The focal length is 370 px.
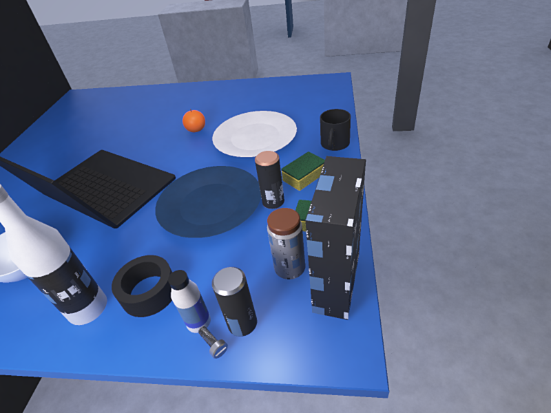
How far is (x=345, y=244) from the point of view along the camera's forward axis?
507 millimetres

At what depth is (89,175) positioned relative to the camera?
40.30 inches

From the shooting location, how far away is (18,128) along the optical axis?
4.154 feet

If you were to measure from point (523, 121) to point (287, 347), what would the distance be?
2301mm

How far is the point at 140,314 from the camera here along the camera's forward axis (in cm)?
68.1

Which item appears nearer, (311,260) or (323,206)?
(323,206)

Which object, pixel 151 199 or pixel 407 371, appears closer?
pixel 151 199

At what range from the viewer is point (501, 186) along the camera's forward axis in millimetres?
1832

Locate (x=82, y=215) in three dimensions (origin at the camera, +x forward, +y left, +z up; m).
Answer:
(0.923, 0.484, -0.022)

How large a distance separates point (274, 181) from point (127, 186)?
1.385 feet

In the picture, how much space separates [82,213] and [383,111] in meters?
2.067

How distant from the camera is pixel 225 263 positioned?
0.760 m

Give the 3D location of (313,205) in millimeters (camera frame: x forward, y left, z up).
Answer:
(514, -53, 1)

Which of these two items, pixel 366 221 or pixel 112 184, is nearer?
pixel 366 221

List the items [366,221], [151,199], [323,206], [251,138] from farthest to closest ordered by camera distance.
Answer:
[251,138] → [151,199] → [366,221] → [323,206]

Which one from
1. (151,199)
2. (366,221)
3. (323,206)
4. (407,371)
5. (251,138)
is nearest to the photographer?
(323,206)

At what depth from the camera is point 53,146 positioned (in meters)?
1.189

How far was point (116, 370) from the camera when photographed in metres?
0.616

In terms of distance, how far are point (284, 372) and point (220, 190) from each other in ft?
1.594

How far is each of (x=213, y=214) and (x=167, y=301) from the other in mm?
242

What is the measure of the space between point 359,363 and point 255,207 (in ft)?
1.322

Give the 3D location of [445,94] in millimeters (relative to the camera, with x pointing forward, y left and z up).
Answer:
(2547, -1180, 775)

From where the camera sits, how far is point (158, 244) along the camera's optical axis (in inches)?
32.26
